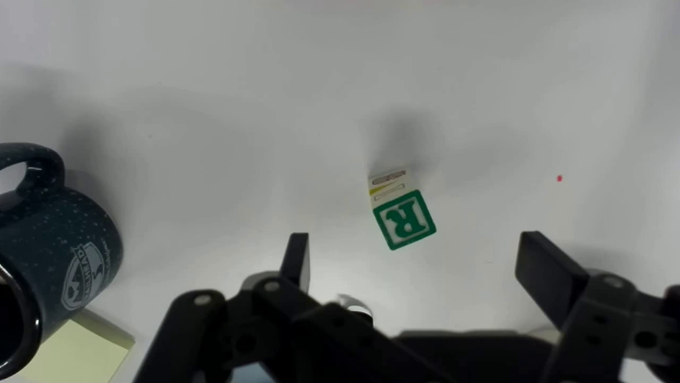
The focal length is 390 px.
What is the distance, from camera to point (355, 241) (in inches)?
11.84

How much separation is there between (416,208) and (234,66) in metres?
0.155

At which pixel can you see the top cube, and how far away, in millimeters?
(404, 219), 222 millimeters

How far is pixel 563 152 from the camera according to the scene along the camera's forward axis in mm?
273

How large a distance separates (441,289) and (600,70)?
0.620 ft

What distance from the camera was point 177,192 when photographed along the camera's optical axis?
29.4cm

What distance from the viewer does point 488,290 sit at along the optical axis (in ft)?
1.017

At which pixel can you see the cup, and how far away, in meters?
(55, 241), 0.250 meters

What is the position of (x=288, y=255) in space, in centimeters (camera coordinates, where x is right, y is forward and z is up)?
(-1.9, 13.6, -2.1)

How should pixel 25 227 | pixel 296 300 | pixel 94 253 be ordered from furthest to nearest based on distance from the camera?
1. pixel 94 253
2. pixel 25 227
3. pixel 296 300

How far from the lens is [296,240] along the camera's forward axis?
14.8cm

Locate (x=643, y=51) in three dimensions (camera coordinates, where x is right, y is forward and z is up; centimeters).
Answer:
(19.4, 25.1, 9.2)

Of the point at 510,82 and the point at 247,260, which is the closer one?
the point at 510,82

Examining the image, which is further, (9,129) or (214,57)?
(9,129)

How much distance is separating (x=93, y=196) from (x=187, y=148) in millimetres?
87

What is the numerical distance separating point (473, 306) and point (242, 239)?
19.2 cm

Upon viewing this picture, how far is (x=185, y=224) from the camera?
0.302m

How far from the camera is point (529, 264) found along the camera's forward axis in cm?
15.0

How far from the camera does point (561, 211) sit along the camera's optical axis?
28.7cm
